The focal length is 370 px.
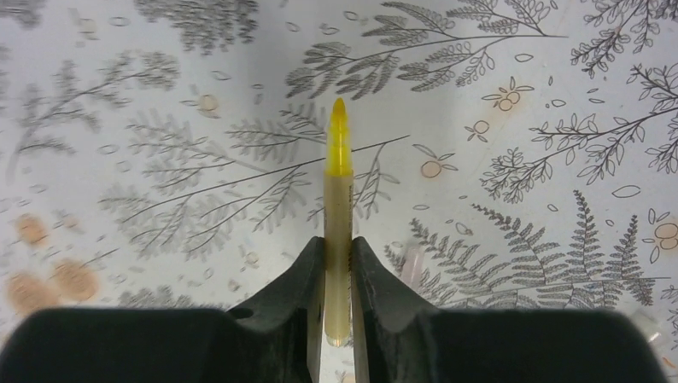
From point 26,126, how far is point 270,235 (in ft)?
0.462

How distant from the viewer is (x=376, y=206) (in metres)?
0.177

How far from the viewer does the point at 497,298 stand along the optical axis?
7.25 inches

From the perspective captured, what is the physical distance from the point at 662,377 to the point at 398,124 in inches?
5.49

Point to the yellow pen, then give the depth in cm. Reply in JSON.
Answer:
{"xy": [340, 174], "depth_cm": 12.7}

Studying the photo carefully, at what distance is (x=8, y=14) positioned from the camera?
0.570ft

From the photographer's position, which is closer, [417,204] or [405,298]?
[405,298]

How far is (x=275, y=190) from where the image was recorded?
0.183 metres

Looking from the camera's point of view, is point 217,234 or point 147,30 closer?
point 147,30

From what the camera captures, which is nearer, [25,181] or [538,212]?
[538,212]

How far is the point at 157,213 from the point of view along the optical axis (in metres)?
0.199

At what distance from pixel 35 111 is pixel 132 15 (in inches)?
3.09

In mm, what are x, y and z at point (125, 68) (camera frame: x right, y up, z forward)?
(-101, 58, 174)

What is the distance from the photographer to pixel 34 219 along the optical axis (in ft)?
0.705

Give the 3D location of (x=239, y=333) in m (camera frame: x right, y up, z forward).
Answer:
(-0.011, -0.015, 0.040)

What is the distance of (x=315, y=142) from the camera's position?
0.171 metres

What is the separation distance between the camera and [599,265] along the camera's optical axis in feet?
0.558

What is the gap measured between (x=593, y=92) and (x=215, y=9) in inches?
6.26
